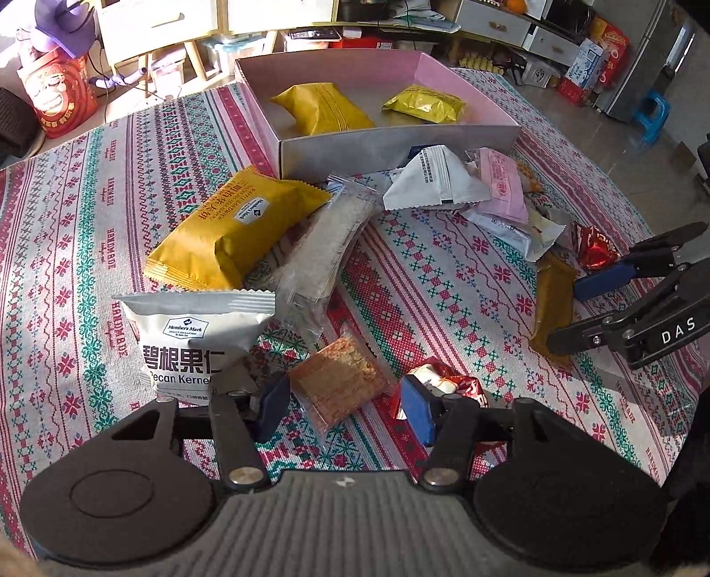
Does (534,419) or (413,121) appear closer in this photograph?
(534,419)

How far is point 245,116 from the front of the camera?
29.4 cm

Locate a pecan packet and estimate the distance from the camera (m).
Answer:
[191, 336], 0.126 m

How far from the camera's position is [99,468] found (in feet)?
0.157

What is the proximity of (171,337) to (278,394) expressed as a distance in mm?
52

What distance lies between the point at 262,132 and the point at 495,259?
215 mm

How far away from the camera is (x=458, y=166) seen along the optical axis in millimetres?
206

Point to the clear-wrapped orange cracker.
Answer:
(341, 381)

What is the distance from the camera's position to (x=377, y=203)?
22.4 centimetres

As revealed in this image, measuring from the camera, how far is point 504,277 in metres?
0.227

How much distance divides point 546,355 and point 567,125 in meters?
1.737

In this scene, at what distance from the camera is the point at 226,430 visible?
8.1cm

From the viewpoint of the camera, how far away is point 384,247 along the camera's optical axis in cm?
22.9

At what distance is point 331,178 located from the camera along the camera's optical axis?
239 millimetres

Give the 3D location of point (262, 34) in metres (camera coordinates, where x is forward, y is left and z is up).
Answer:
(0.849, 0.290, 0.944)

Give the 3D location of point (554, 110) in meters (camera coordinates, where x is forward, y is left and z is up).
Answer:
(1.276, -1.120, 1.030)

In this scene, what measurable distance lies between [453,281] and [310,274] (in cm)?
9.7

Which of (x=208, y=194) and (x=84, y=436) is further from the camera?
(x=208, y=194)

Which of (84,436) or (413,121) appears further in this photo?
(413,121)
